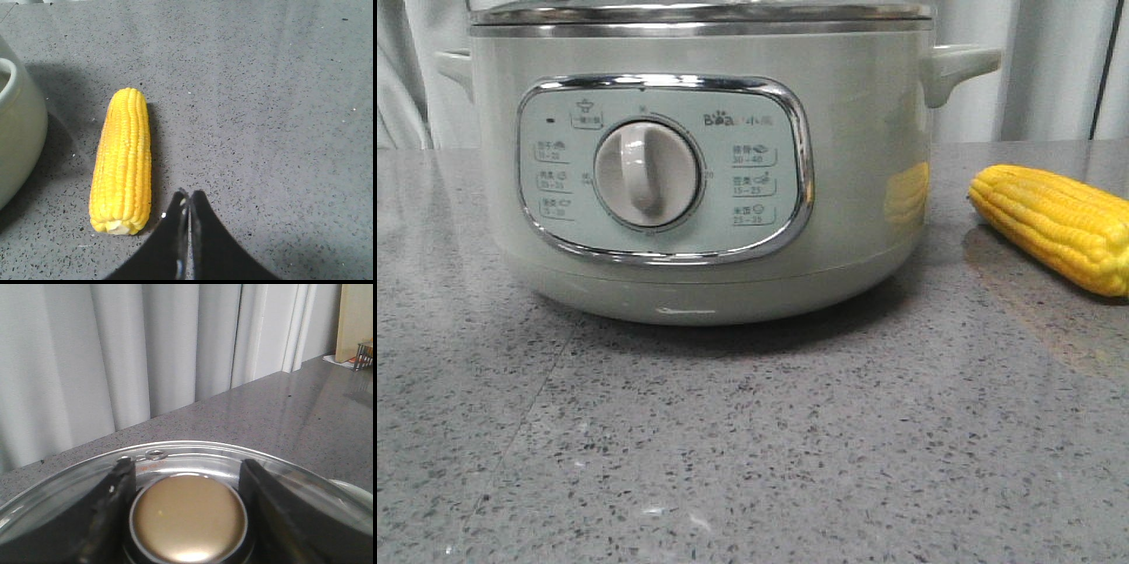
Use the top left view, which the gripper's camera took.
1. Which way, and how far, should the hand shift sideways to be centered on the corn at column 123, row 160?
Left by 5.6 cm.
2. Along the approach axis only, how far from the fingertips to the corn at column 123, row 160?
12.7 cm.
